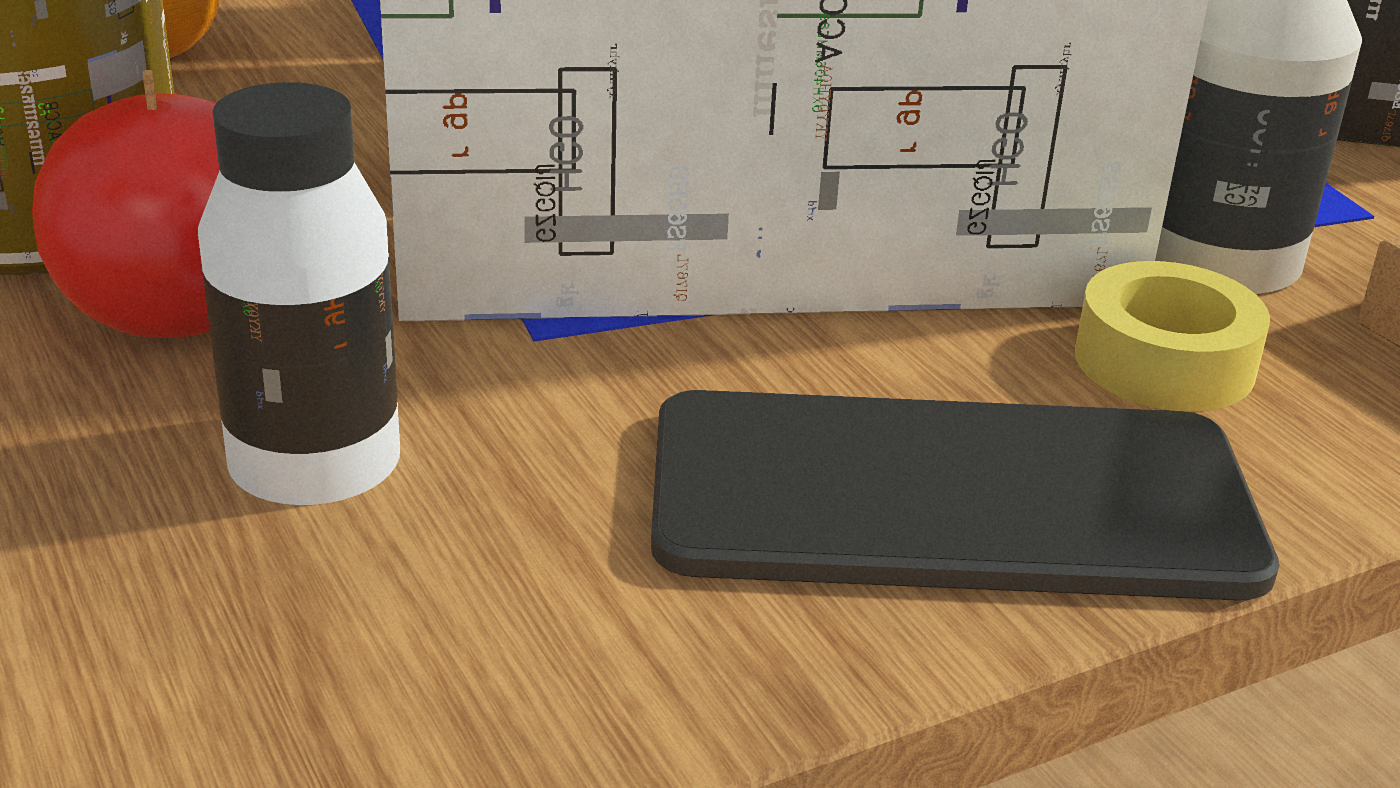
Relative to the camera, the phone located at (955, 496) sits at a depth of 17 inches.
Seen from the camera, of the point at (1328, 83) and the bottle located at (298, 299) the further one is the point at (1328, 83).
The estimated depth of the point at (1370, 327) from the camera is 20 inches.
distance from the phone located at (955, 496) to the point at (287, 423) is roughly 6 inches
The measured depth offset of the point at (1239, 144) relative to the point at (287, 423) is 4 inches.
